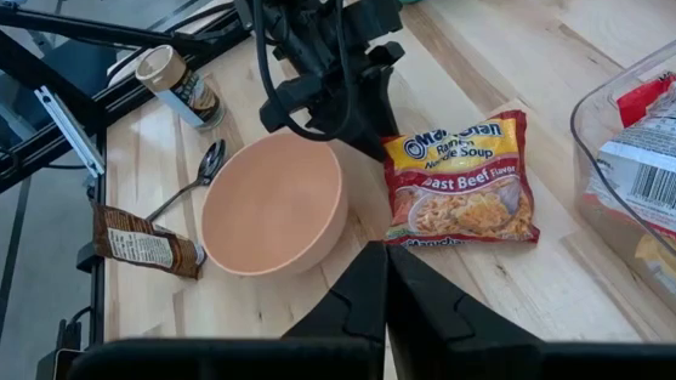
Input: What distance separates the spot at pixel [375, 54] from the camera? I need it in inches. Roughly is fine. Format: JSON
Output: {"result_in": 16}
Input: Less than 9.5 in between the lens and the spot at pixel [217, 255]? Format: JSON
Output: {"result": false}
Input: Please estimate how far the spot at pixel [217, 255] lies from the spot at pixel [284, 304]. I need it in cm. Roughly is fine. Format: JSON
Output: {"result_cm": 8}
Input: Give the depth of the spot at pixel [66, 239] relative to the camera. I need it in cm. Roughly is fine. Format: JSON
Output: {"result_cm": 196}
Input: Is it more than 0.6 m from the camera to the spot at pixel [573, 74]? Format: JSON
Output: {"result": false}
